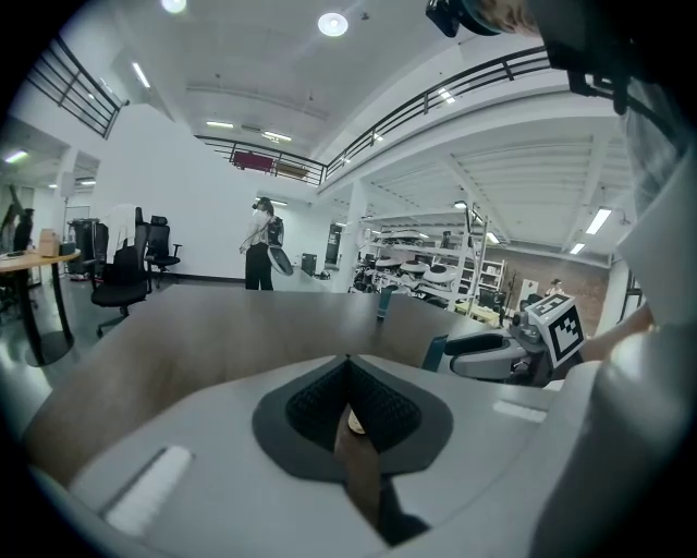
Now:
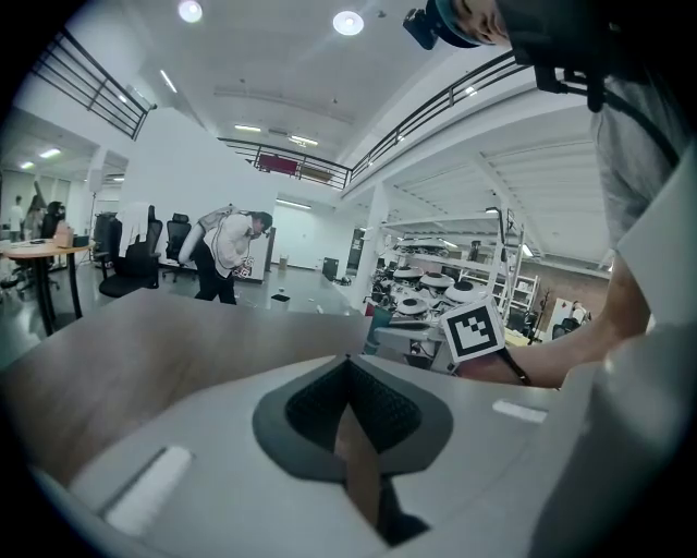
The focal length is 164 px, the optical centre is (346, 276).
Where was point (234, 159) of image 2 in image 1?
[212, 157]
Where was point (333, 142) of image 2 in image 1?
[307, 138]
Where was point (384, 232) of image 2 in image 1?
[364, 226]
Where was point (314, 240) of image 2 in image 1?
[291, 236]
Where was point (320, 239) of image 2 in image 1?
[297, 234]
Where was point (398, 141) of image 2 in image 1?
[374, 140]
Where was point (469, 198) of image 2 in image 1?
[439, 193]
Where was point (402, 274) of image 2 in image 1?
[383, 263]
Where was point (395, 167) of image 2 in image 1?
[373, 166]
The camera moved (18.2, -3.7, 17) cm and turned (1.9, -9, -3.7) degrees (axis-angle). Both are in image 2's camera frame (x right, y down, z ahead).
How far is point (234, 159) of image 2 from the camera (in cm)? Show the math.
Same point in image 1: (212, 157)
Lens distortion: too large to triangulate
Estimated depth ≈ 246.4 cm
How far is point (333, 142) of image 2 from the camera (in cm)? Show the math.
Same point in image 1: (307, 138)
Lens distortion: too large to triangulate
Estimated depth ≈ 611.3 cm
